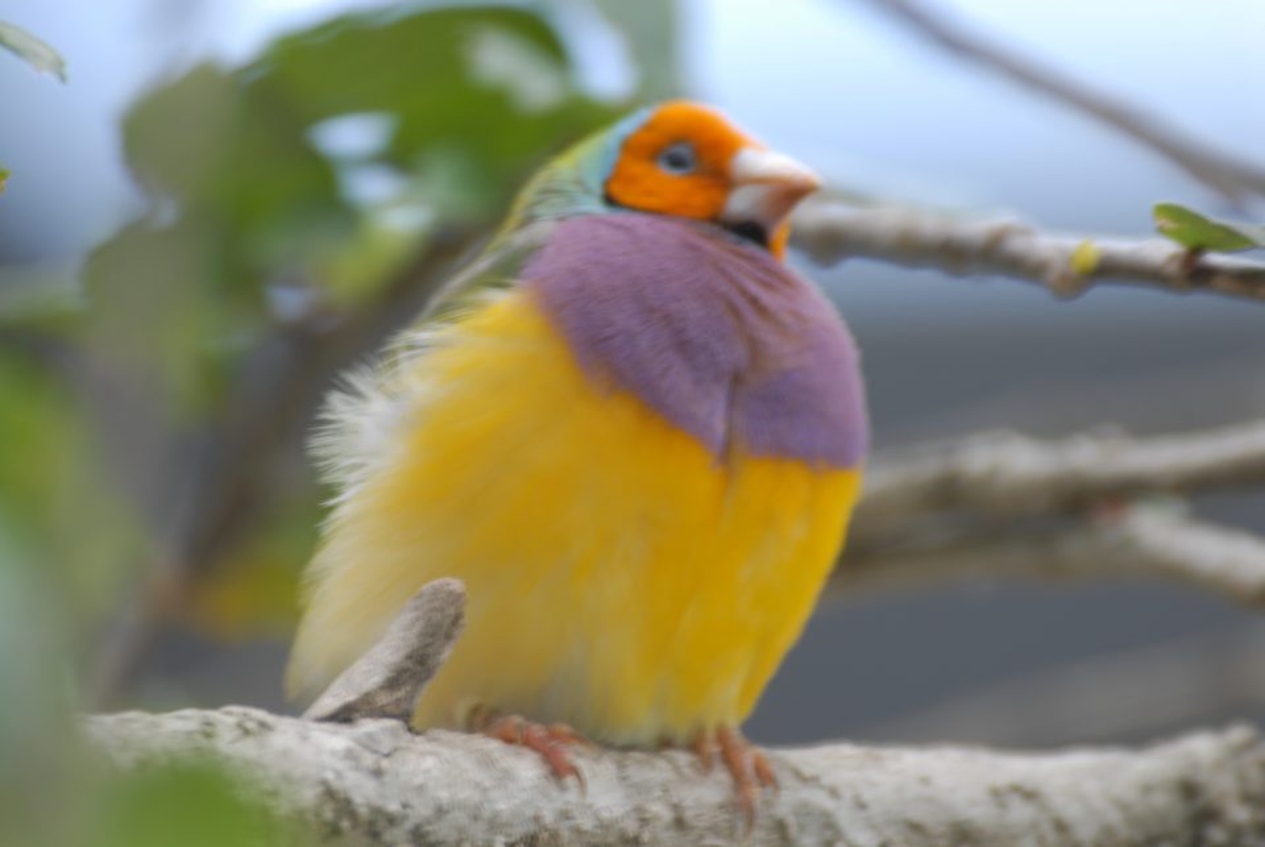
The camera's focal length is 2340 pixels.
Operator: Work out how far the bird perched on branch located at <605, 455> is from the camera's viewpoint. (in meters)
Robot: 0.283 m from the camera.
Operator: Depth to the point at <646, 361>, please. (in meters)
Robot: Depth: 0.290 m.
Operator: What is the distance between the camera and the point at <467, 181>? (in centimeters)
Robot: It's about 37.4 cm away.
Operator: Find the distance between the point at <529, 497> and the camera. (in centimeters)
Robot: The point at <529, 497> sits about 28.2 cm away.
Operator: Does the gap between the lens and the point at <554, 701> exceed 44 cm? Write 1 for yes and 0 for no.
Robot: 0
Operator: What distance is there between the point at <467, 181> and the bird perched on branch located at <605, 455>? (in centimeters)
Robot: Best guess: 10.3 cm.
